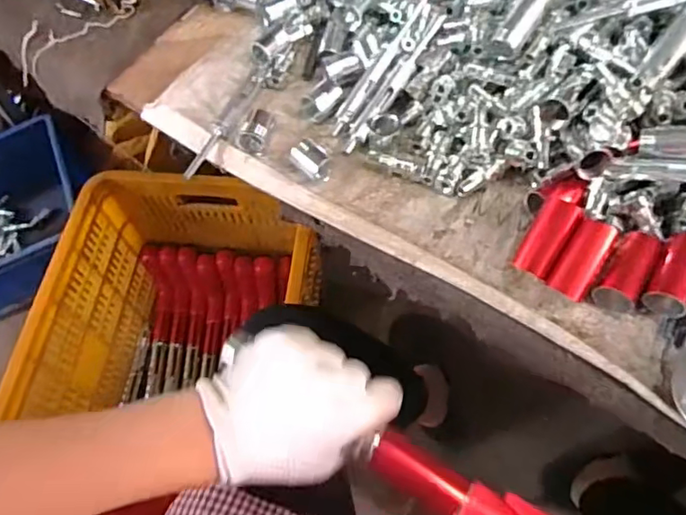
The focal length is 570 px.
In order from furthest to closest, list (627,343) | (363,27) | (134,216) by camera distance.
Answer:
(134,216) → (363,27) → (627,343)

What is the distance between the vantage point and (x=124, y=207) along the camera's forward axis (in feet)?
3.073

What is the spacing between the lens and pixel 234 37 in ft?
1.988

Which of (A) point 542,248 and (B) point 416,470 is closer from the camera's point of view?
(B) point 416,470

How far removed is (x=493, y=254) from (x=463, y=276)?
36mm

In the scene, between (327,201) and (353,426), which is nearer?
(353,426)

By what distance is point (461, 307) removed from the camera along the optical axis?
452 millimetres

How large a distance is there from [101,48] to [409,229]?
39.3 cm

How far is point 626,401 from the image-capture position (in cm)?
39.7

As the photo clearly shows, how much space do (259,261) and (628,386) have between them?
27.35 inches

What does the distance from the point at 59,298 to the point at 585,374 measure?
27.86 inches

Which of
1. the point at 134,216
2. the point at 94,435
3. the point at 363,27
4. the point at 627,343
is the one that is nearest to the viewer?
the point at 94,435

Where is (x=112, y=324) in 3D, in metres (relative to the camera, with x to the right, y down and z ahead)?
(-0.389, 0.113, 0.957)

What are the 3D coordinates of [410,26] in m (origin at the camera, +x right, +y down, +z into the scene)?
(0.066, -0.224, 0.550)

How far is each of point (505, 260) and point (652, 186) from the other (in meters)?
0.132

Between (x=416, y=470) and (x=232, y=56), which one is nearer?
(x=416, y=470)

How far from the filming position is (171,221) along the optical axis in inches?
37.60

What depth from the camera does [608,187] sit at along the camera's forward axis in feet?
1.527

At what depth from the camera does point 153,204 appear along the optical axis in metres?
0.930

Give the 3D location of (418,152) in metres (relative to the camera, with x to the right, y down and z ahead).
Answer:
(0.069, -0.096, 0.517)

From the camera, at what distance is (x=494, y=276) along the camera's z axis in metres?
0.456

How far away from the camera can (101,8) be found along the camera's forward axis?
640 millimetres

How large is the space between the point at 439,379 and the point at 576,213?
1.690 feet
